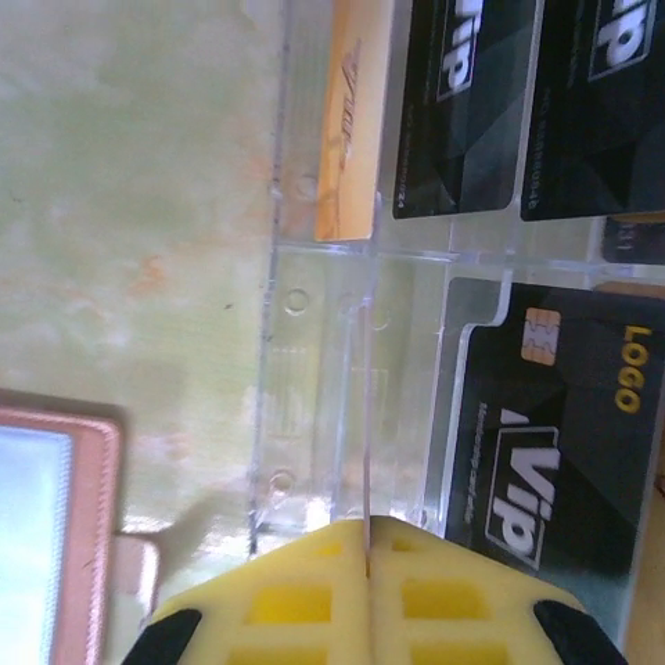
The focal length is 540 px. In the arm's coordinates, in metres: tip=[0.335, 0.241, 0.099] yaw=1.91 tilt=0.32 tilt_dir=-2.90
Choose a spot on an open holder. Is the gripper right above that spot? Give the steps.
Open holder: at (75, 527)
Where the gripper would land: (355, 411)
Error right in the image ≈ -0.098 m
Error up in the image ≈ -0.037 m
Image right, in the arm's axes = (cos(yaw), sin(yaw)) = (cos(1.91), sin(1.91)) = (-0.333, 0.943)
Image up, in the arm's axes = (-sin(yaw), cos(yaw)) = (-0.943, -0.333)
Move = error right * image right + error up * image up = -0.098 * (-0.333, 0.943) + (-0.037) * (-0.943, -0.333) = (0.068, -0.080) m
Target = tip + move = (0.335, 0.241) + (0.068, -0.080) = (0.403, 0.161) m
Distance to move = sqrt(0.068^2 + (-0.080)^2) = 0.105 m
Lined up (within 0.02 m)? 0.105 >= 0.02, so no
